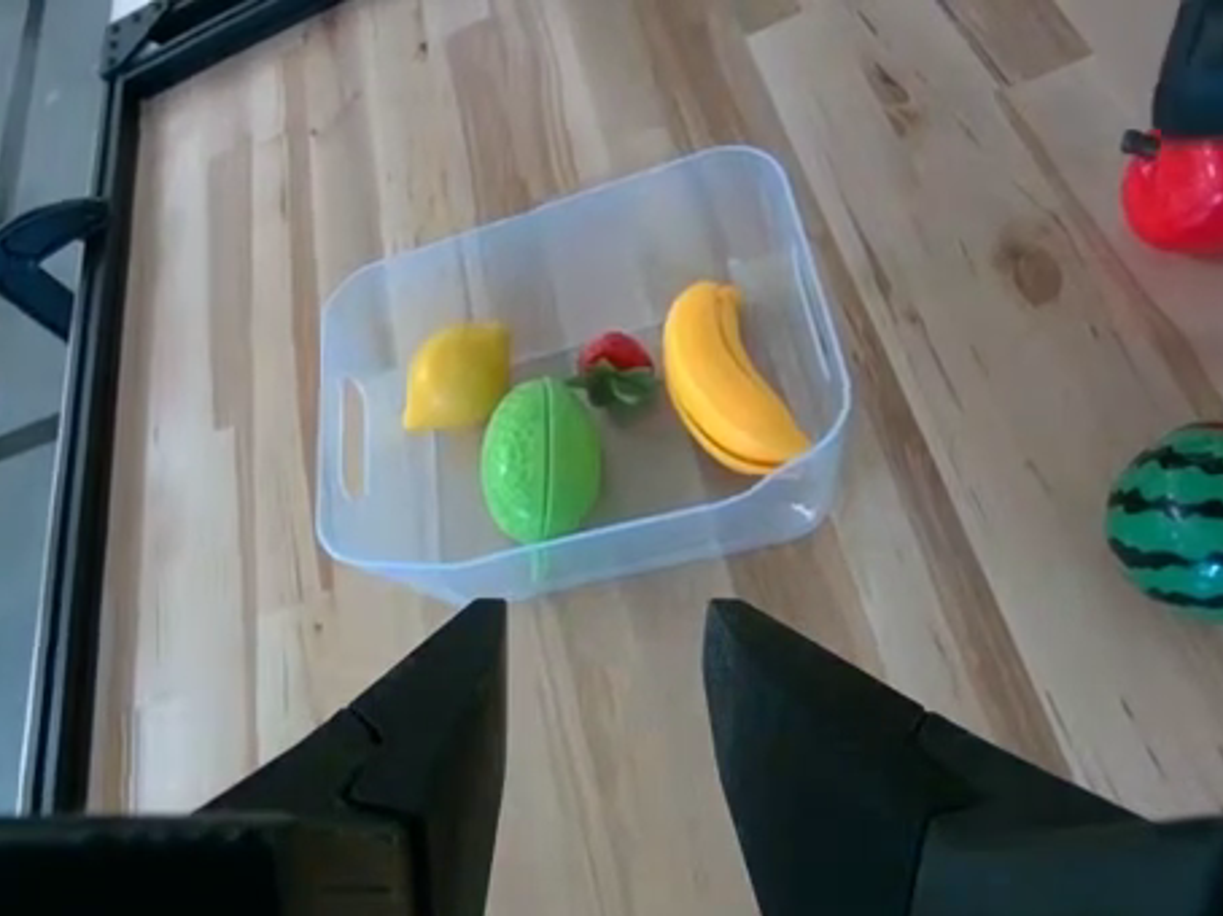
<question>Nudge the green bumpy fruit seen at [540, 440] a little leftward in the picture: are the banana and the green bumpy fruit seen at [540, 440] then further apart or closer together?</question>
<answer>further apart</answer>
<question>If the photo were cut vertically halfway between the banana and the green bumpy fruit seen at [540, 440], would the banana be on the left or right piece?</question>
<answer>right</answer>
